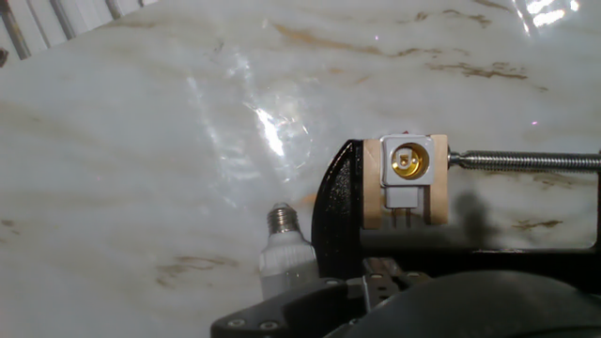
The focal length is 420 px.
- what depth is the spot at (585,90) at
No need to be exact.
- about 38 cm
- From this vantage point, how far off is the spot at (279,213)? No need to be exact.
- about 36 cm
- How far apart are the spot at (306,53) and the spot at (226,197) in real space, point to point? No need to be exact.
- about 15 cm
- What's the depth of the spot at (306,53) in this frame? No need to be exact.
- about 38 cm
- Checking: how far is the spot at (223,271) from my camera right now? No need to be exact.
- about 38 cm
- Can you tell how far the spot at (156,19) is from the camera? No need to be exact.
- about 38 cm
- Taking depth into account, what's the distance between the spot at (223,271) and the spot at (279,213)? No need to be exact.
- about 8 cm
